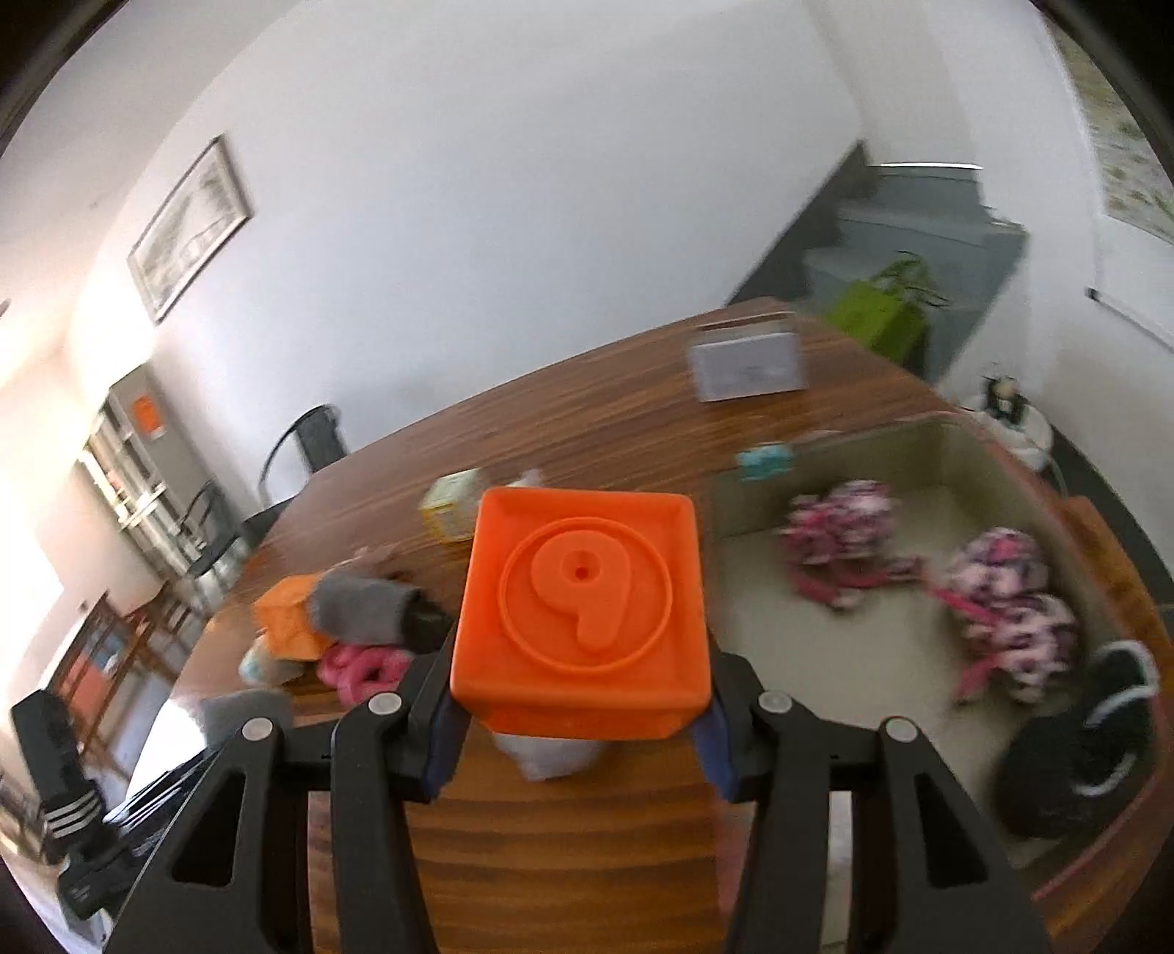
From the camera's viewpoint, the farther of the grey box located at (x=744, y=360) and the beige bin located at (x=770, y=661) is the grey box.
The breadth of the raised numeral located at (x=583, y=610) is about 0.02 meters.
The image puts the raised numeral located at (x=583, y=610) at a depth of 0.09 meters.
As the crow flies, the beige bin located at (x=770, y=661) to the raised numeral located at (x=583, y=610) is 0.16 meters.
